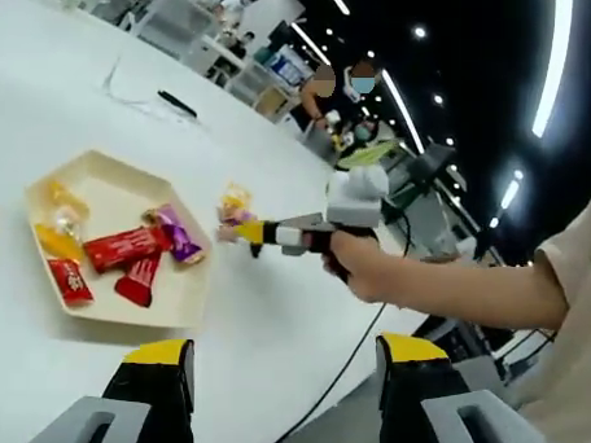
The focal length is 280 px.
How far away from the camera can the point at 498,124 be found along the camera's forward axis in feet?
10.417

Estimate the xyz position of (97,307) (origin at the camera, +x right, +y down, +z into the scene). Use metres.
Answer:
(-0.160, 0.073, 0.174)

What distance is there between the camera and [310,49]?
475.5cm

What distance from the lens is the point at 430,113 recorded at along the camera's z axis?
459.8 cm

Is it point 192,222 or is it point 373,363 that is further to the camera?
point 373,363

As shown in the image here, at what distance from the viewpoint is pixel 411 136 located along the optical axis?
4941mm

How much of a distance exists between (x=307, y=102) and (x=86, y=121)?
1559 millimetres

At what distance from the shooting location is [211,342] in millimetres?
253

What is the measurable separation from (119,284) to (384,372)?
0.219 meters

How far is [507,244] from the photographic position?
14.199 ft

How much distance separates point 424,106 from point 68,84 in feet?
18.200

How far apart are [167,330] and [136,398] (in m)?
0.184

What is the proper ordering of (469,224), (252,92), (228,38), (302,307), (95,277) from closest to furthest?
(95,277), (302,307), (252,92), (228,38), (469,224)

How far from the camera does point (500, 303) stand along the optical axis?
248 mm

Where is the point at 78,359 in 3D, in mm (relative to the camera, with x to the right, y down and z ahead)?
(-157, 105, 136)

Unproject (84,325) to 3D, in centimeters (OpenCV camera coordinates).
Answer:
(-16.4, 8.5, 15.8)

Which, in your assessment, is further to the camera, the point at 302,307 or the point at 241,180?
the point at 241,180

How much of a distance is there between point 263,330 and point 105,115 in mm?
405

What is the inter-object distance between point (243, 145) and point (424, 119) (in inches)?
207.37

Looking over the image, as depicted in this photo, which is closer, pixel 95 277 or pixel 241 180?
pixel 95 277

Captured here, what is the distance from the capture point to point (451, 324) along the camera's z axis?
2.636m

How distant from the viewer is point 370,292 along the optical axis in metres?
0.309

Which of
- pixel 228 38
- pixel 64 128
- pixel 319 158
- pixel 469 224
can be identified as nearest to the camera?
pixel 64 128
